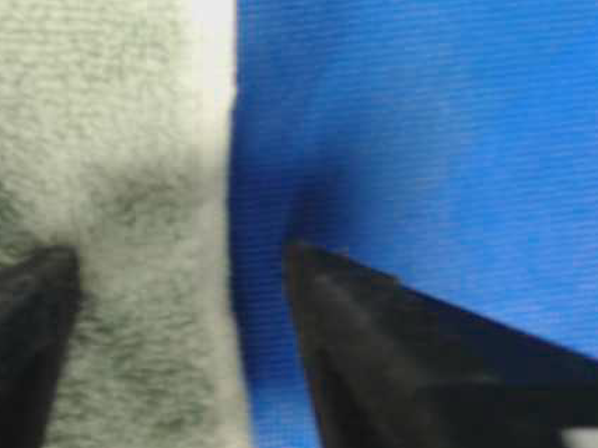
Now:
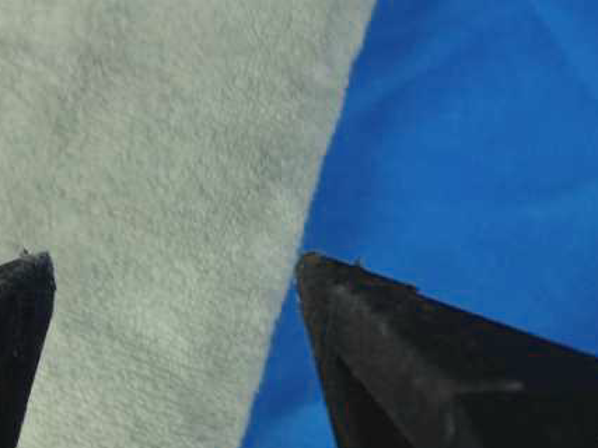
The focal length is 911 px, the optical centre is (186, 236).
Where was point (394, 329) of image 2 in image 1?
on the gripper
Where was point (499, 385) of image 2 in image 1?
on the gripper
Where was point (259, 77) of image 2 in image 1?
out of view
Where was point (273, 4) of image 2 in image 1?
out of view
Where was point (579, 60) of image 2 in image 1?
out of view
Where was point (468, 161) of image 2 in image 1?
out of view
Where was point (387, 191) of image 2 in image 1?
out of view
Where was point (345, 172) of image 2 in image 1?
out of view
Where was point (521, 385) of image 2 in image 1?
on the gripper
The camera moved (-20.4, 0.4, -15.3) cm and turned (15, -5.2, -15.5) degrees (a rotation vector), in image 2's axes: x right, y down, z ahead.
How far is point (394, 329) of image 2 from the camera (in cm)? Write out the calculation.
Same point in image 1: it moves with the camera, so can't triangulate
Depth ≈ 11.1 cm
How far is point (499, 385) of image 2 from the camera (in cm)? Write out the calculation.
Same point in image 1: it moves with the camera, so can't triangulate
Depth ≈ 9.1 cm
